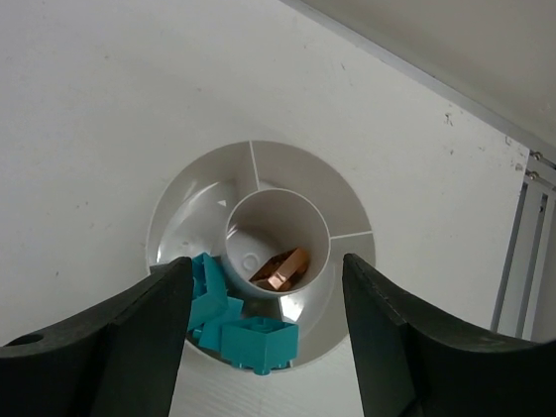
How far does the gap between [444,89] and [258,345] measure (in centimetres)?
38.7

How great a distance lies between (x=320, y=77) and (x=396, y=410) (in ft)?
1.226

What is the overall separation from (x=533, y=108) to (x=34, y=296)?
1.765ft

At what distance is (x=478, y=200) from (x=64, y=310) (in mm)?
403

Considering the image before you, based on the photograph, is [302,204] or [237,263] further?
[237,263]

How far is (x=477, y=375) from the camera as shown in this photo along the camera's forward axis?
0.047m

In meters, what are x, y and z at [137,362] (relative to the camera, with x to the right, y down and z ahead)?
(-0.033, 0.036, 0.091)

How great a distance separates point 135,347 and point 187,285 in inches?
1.96

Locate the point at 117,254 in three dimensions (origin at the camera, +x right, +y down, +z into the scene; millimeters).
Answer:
(-128, 36, 311)

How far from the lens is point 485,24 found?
0.391m

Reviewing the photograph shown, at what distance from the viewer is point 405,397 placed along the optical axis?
0.242 feet

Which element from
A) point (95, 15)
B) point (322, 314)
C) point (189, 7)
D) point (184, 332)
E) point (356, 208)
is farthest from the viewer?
point (189, 7)

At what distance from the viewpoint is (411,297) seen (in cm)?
9.8

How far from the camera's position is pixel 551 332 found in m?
0.401

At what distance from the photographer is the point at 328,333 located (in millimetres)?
260

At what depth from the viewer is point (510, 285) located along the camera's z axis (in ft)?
1.343

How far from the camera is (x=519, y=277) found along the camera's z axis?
1.371 ft

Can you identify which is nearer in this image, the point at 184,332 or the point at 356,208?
the point at 184,332

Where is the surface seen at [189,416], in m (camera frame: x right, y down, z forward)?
(-0.066, 0.157, 0.291)

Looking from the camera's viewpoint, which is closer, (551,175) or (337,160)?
(337,160)

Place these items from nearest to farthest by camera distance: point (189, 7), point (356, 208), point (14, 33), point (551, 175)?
point (356, 208) → point (14, 33) → point (189, 7) → point (551, 175)

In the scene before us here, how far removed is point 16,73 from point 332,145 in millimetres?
287

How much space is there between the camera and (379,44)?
1.499 feet
